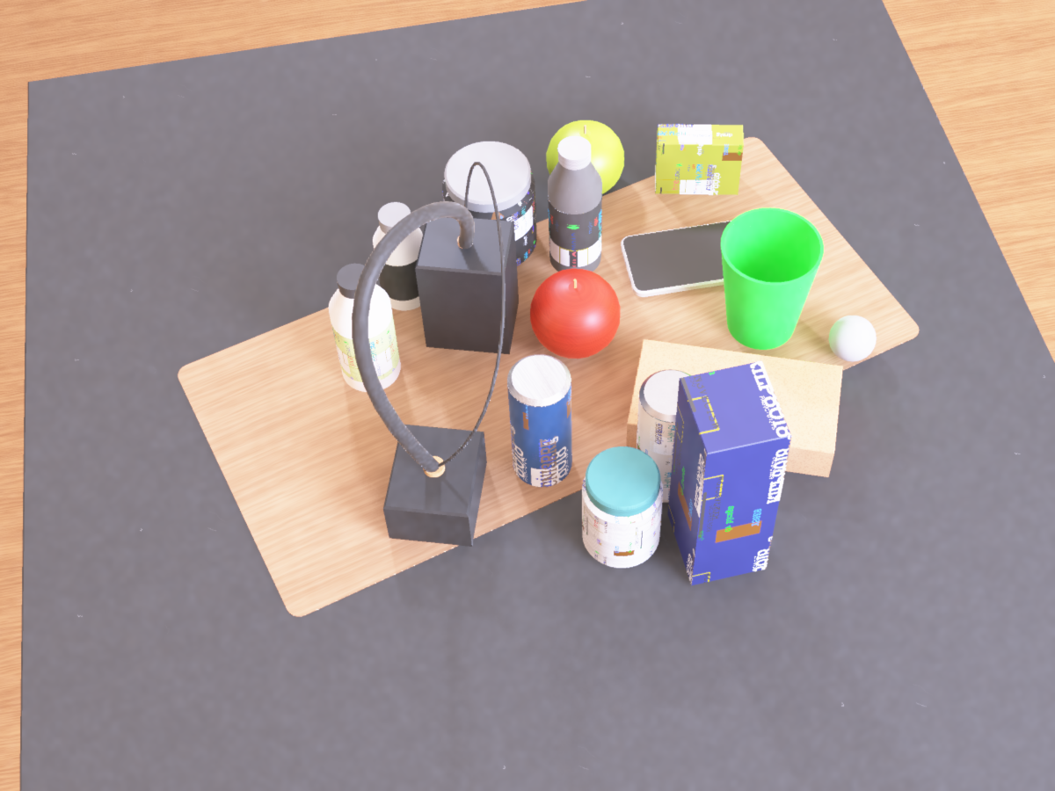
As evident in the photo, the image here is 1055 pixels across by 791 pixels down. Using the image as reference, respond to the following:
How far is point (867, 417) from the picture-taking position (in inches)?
55.15

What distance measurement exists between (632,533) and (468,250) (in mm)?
299

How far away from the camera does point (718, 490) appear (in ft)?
3.90

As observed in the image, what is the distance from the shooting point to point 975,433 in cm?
138.7

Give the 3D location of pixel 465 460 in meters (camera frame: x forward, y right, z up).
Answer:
(1.323, -0.053, -0.056)

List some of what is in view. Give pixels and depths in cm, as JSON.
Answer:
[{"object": "can", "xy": [541, 419], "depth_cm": 127.6}, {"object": "box", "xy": [698, 159], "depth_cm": 152.2}]

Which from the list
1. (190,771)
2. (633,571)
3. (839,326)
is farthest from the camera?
(839,326)

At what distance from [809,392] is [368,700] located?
471 millimetres

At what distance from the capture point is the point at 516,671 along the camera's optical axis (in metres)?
1.27

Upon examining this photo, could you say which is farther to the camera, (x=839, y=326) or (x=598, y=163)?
(x=598, y=163)

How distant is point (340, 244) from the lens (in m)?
1.54

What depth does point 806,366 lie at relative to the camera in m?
1.39

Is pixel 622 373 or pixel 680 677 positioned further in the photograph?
pixel 622 373

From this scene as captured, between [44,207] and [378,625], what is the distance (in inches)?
23.98

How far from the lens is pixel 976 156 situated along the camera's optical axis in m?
2.82

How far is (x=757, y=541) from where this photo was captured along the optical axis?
4.167ft

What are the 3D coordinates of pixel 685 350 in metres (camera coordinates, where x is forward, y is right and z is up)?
(1.401, 0.144, 0.041)

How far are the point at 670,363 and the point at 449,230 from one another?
233 millimetres
